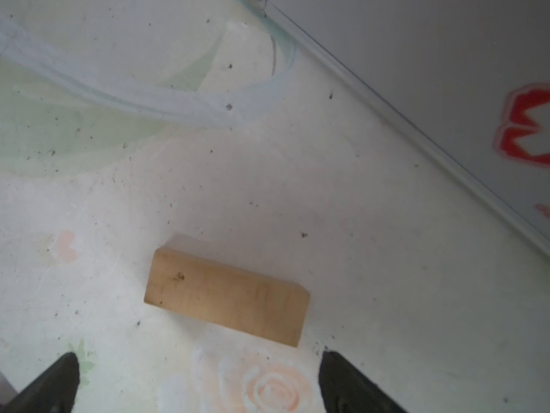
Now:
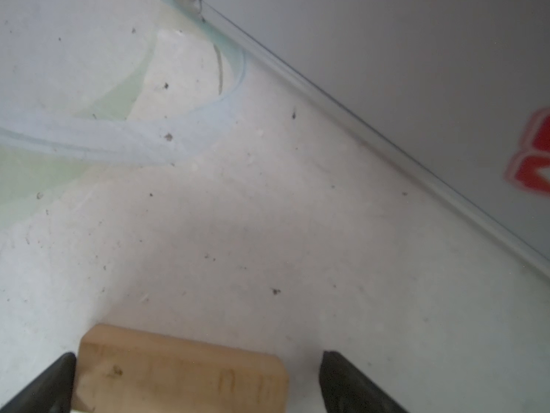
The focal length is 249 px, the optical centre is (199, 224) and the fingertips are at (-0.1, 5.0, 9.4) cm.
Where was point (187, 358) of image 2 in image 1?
[233, 272]
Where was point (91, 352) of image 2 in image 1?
[162, 260]
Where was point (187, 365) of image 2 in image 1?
[233, 277]
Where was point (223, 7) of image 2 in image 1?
[284, 6]
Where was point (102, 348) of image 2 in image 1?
[171, 258]
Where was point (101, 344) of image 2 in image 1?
[170, 256]
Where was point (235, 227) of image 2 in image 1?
[276, 181]
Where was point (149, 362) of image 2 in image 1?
[205, 272]
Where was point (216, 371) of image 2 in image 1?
[255, 283]
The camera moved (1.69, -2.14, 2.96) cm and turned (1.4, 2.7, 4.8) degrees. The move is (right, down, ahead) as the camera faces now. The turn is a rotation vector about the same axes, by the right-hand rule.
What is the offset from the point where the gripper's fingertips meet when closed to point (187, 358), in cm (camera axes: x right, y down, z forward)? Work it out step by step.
Match in image 1: (233, 272)
Lens distortion: small
With the camera's turn undone = (233, 272) rotated by (-1.4, -2.7, -4.8) degrees = (225, 276)
Parallax in y = 276 - 358 = -82 px
Pixels from centre = 276 - 224 = 52 px
Depth = (focal length * move down - pixels from centre * move ahead) / parallax = (249 * (-2.14) - 52 * 2.96) / (-82) = (-532.86 - 153.92) / (-82) = -686.78 / (-82) = 8.4 cm
Right of the camera ~ -0.4 cm
Down from the camera ~ 4.2 cm
From the fingertips = (right, down, depth) - fingertips = (-0.4, 4.2, 8.4) - (-0.1, 5.0, 9.4) = (-0.3, -0.8, -1.0) cm
Is that point where the fingertips would close? maybe
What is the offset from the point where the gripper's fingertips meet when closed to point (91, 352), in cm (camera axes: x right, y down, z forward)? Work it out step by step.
Match in image 1: (162, 260)
Lens distortion: small
With the camera's turn undone = (162, 260) rotated by (-1.4, -2.7, -4.8) degrees = (153, 270)
Parallax in y = 270 - 352 = -82 px
Pixels from centre = 270 - 224 = 46 px
Depth = (focal length * move down - pixels from centre * move ahead) / parallax = (249 * (-2.14) - 46 * 2.96) / (-82) = (-532.86 - 136.16) / (-82) = -669.02 / (-82) = 8.2 cm
Right of the camera ~ -3.5 cm
Down from the camera ~ 3.9 cm
From the fingertips = (right, down, depth) - fingertips = (-3.5, 3.9, 8.2) - (-0.1, 5.0, 9.4) = (-3.4, -1.1, -1.2) cm
Is that point where the fingertips would close? maybe
